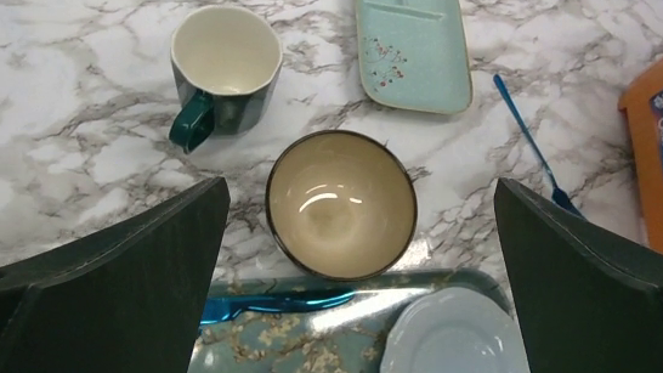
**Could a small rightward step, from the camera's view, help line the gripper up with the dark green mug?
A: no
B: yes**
A

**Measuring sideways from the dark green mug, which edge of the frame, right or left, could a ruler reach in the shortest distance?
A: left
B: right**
A

